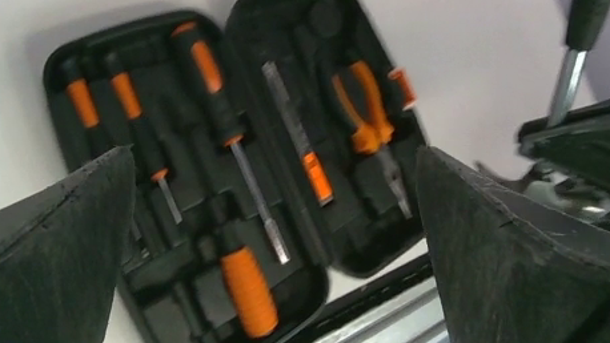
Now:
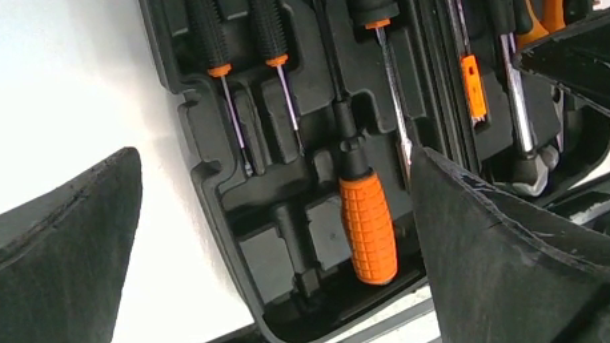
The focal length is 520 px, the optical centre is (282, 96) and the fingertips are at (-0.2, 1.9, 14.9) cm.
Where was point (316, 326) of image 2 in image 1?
out of view
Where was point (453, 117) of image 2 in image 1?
[302, 200]
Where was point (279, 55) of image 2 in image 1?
[160, 170]
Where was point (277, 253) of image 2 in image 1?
[172, 314]
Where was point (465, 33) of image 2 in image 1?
[305, 139]
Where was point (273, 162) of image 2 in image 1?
[167, 250]
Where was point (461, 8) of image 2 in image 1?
[299, 121]
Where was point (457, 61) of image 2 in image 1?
[298, 159]
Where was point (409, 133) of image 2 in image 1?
[273, 215]
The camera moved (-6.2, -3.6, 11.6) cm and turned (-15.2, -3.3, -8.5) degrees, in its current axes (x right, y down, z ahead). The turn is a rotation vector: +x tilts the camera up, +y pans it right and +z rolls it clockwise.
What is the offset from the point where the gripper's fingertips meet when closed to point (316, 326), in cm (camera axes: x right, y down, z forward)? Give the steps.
Same point in image 1: out of view, so can't triangulate
Estimated depth ~ 26.9 cm
Right of the camera = (x - centre x) * depth / focal length = (316 - 282) * 26.9 / 520 = 1.8 cm
Down from the camera = (y - centre y) * depth / focal length = (326 - 96) * 26.9 / 520 = 11.9 cm
From the fingertips = (right, down, depth) - fingertips = (1.8, 11.9, 26.9) - (-0.2, 1.9, 14.9) = (2.0, 10.0, 12.0) cm
Between the fingers? no
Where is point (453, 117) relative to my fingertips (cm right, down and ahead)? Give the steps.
Same point in image 1: (302, 200)
Lens distortion: small
Corrected for the turn = (302, 200) rotated by (15.2, 3.3, 8.5) degrees = (326, 65)
Parallax in x = 326 - 453 = -127 px
Pixels from centre = 326 - 282 = 44 px
Depth = (focal length * move right - pixels from centre * move ahead) / parallax = (520 * (-6.2) - 44 * 11.6) / (-127) = (-3224 - 510.4) / (-127) = -3734.4 / (-127) = 29.4 cm
Right of the camera = (x - centre x) * depth / focal length = (453 - 282) * 29.4 / 520 = 9.7 cm
Down from the camera = (y - centre y) * depth / focal length = (117 - 96) * 29.4 / 520 = 1.2 cm
From the fingertips = (right, down, depth) - fingertips = (9.7, 1.2, 29.4) - (-0.2, 1.9, 14.9) = (9.9, -0.7, 14.5) cm
Between the fingers? no
